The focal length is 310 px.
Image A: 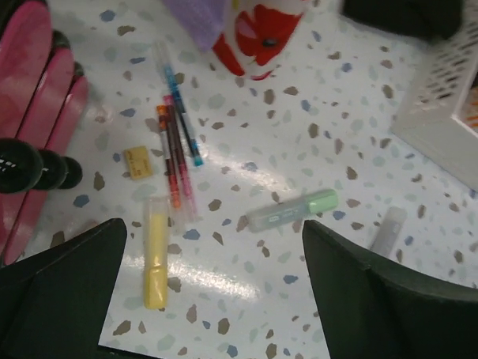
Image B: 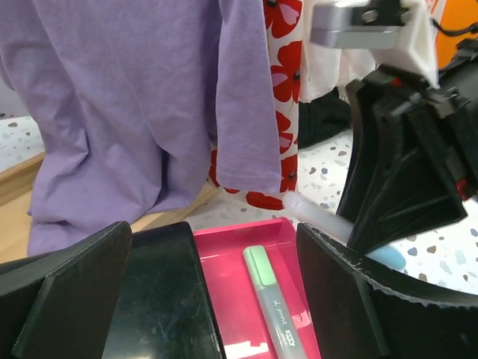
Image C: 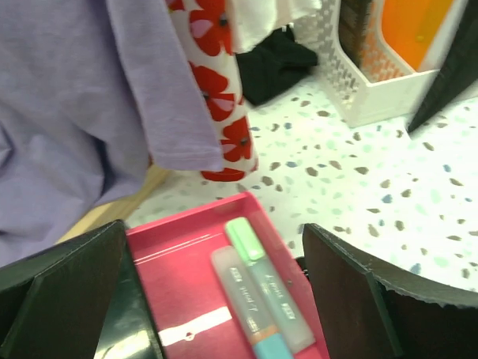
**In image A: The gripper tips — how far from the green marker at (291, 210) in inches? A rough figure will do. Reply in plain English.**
Measured from the fingertips, the green marker at (291, 210) is 9 inches away.

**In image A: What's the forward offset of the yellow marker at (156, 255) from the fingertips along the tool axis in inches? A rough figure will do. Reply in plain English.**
The approach depth from the fingertips to the yellow marker at (156, 255) is about 3 inches.

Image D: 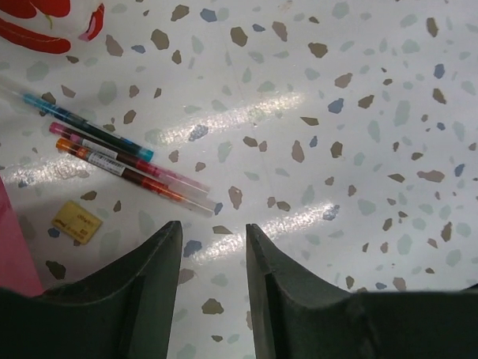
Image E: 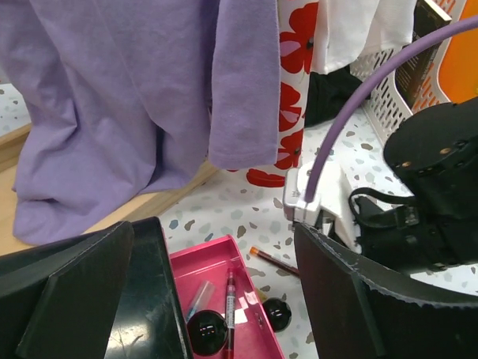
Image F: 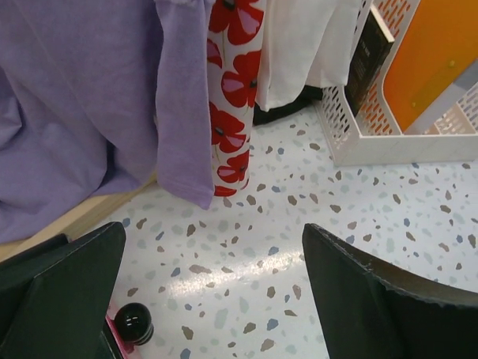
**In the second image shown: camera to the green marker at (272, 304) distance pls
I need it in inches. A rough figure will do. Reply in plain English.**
From where the picture was taken, the green marker at (272, 304) is about 11 inches away.

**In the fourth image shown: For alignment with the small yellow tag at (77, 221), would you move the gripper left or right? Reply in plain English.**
Relative to the end effector, the small yellow tag at (77, 221) falls on the left.

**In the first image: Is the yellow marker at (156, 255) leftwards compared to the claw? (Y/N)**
Y.

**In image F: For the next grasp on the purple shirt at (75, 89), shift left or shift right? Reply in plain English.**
The purple shirt at (75, 89) lies to the gripper's left.

